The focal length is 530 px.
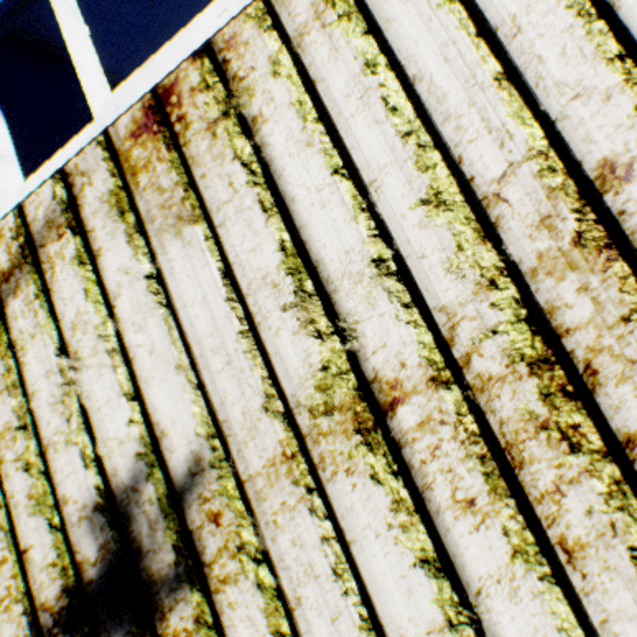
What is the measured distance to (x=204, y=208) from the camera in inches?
68.3

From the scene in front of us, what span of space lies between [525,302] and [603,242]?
23 cm

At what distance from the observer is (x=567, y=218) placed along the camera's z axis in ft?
3.89

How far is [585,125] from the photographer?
1.16 metres

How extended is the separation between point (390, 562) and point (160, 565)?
2.59ft

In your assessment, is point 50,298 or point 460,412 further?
point 50,298

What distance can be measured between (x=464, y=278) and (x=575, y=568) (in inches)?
28.2

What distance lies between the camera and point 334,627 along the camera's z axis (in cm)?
151

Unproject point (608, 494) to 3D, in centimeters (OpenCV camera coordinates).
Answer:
(66, 40, 116)

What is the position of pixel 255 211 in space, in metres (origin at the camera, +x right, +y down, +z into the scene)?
(-0.18, -0.34, 1.64)

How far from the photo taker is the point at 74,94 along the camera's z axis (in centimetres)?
494

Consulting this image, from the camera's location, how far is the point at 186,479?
1763 millimetres

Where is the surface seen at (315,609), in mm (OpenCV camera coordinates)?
(5, 787, 1535)

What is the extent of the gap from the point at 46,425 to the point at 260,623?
1.05 meters

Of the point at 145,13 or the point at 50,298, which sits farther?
the point at 145,13

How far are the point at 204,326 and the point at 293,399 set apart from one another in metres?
0.39

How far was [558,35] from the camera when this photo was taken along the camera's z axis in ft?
3.89

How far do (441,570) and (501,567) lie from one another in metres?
0.15

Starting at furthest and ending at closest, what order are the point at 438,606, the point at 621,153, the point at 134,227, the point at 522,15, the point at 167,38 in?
the point at 167,38 > the point at 134,227 > the point at 438,606 > the point at 522,15 > the point at 621,153

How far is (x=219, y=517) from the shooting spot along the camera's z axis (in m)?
1.70

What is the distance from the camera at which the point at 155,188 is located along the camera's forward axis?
6.04 ft

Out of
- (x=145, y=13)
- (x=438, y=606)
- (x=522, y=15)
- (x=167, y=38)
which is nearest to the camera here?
(x=522, y=15)

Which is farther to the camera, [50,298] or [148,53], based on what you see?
[148,53]
